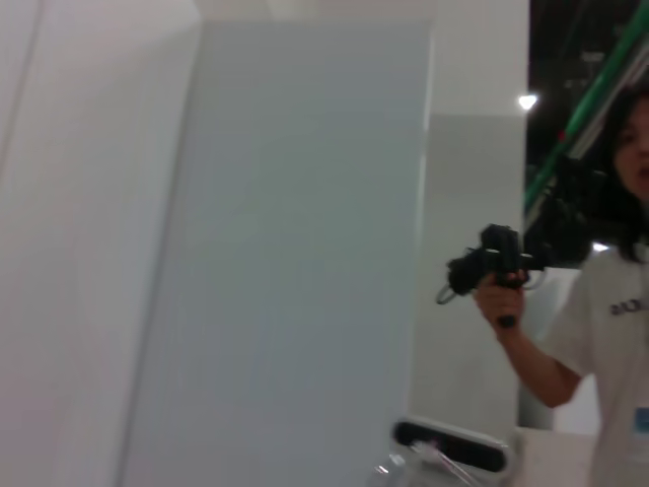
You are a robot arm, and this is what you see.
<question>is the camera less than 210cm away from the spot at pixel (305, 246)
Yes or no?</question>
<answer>yes</answer>
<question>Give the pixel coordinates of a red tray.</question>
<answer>no red tray in this image</answer>
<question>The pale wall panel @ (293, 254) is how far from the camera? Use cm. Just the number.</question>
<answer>92.6</answer>
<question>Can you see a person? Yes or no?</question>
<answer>yes</answer>
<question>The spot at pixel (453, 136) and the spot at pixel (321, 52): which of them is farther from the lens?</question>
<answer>spot at pixel (453, 136)</answer>
